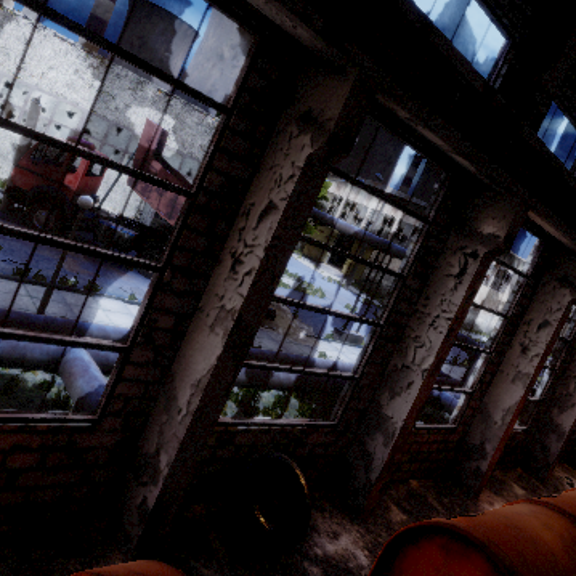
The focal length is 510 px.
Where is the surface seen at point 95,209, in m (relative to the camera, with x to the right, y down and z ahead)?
(-7.92, -3.35, 21.79)

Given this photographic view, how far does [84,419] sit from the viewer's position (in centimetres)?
649

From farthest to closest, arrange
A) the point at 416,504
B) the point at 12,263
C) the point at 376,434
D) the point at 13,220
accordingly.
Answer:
the point at 13,220, the point at 12,263, the point at 416,504, the point at 376,434

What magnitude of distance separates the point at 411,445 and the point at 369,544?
290 centimetres

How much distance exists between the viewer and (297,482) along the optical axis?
330 inches

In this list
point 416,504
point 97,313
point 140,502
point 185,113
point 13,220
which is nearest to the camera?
point 140,502

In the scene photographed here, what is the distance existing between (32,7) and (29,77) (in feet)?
79.4

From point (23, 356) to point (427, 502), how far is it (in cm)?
872

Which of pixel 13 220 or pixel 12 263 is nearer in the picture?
pixel 12 263

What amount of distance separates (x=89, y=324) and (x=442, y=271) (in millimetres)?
7108

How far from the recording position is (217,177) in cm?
616

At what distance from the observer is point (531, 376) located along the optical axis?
12128mm

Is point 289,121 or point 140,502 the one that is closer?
point 289,121

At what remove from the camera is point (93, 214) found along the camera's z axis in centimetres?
2104

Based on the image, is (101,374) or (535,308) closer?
(101,374)

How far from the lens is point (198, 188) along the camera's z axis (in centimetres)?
611

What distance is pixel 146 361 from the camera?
6.64m

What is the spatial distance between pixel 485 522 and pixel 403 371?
3.27 metres

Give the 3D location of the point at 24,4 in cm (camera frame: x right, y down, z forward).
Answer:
(-227, -248, 448)

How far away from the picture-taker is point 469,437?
12991 millimetres

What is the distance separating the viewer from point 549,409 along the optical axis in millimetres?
15930

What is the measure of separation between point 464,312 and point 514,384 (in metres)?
4.44

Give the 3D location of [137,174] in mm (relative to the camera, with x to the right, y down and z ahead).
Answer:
(-1619, -1256, 5636)
